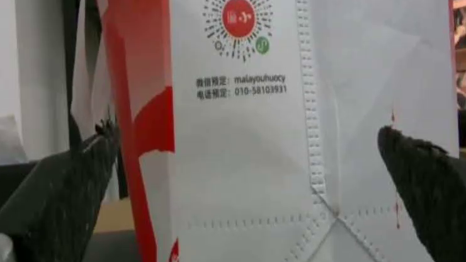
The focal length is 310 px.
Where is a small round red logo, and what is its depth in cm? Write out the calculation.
Position in the image: (238, 12)
Edge pixels: (223, 17), (254, 17)
Span in pixels = 254 - 223 = 31 px
Physical span ≈ 2.1 cm
Distance = focal length × physical span / span in pixels = 310 × 2.1 / 31 = 21.0 cm
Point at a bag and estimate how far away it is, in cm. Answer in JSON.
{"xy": [272, 34], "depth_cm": 20.1}
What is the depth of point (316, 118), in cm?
19.5
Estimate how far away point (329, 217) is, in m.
0.191
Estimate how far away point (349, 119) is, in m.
0.197
